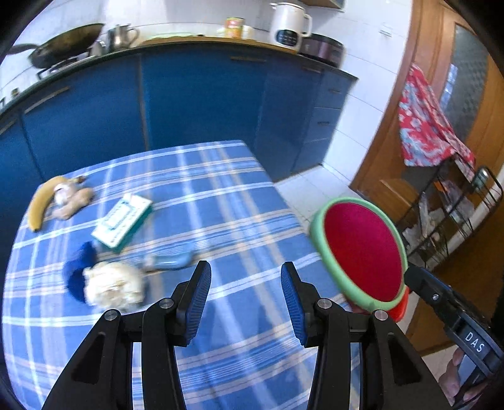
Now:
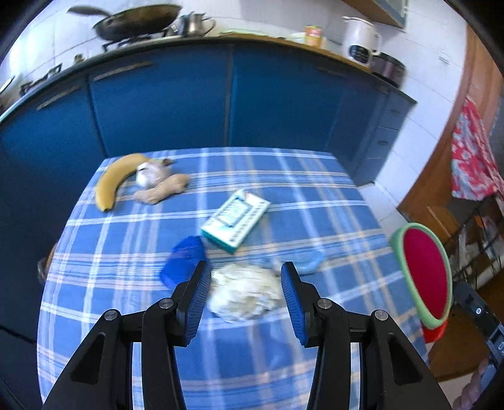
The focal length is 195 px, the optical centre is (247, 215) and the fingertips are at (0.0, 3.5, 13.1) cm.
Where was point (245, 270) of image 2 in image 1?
[108, 267]
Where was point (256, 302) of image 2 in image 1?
[120, 295]
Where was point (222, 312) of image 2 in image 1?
[94, 305]
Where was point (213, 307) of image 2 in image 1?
[89, 301]
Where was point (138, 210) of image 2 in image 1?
[57, 227]
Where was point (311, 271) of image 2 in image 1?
[182, 265]
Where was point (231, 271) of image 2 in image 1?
[97, 268]
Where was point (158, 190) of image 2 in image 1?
[68, 206]
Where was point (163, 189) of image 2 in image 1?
[71, 205]
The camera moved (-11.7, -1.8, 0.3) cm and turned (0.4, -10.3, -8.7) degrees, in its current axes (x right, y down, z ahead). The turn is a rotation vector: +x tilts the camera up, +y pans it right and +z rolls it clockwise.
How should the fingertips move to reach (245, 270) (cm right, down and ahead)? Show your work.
In image 1: (108, 267)
Lens distortion: too large to triangulate
Estimated depth ~ 17.4 cm
Right of the camera = (x - centre x) * depth / focal length = (245 - 247) * 17.4 / 195 = -0.2 cm
Down from the camera = (y - centre y) * depth / focal length = (270 - 215) * 17.4 / 195 = 4.9 cm
From the fingertips = (right, down, depth) - fingertips = (-0.2, 4.9, 17.4) - (0.0, 3.5, 13.1) = (-0.2, 1.4, 4.3) cm
If I closed now, would that point be between the fingertips? no
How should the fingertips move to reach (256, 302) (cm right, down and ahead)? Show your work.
In image 1: (120, 295)
Lens distortion: too large to triangulate
Estimated depth ~ 16.8 cm
Right of the camera ~ 0.8 cm
Down from the camera ~ 8.1 cm
From the fingertips = (right, down, depth) - fingertips = (0.8, 8.1, 16.8) - (0.0, 3.5, 13.1) = (0.8, 4.6, 3.7) cm
If I closed now, would that point be between the fingertips? no
